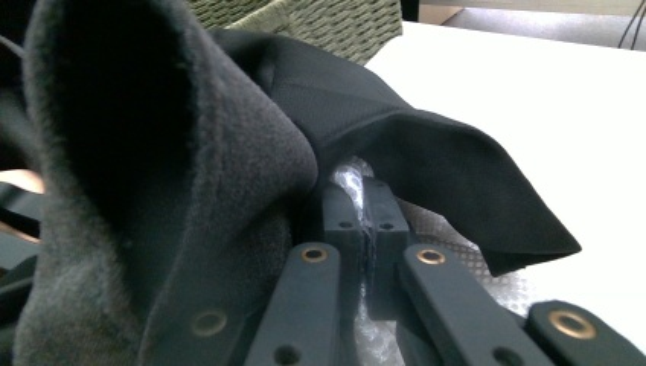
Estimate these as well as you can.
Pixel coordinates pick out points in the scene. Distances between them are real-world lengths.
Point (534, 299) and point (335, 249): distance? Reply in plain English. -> Point (335, 249) lies at a distance from point (534, 299) of about 14.6 centimetres.
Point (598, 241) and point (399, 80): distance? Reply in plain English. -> Point (399, 80) lies at a distance from point (598, 241) of about 22.3 centimetres.
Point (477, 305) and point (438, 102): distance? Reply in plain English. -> Point (438, 102) lies at a distance from point (477, 305) of about 27.5 centimetres.
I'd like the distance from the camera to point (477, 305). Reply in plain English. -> Point (477, 305) sits 5.7 centimetres from the camera.
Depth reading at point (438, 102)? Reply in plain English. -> Measured from the camera, point (438, 102) is 30.3 centimetres away.
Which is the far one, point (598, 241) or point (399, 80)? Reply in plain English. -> Of point (598, 241) and point (399, 80), the more distant from the viewpoint is point (399, 80).
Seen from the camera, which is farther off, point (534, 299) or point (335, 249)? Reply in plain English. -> Between point (534, 299) and point (335, 249), the greater distance from the camera belongs to point (534, 299).
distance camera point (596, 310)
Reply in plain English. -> The range from the camera to point (596, 310) is 15.7 centimetres.
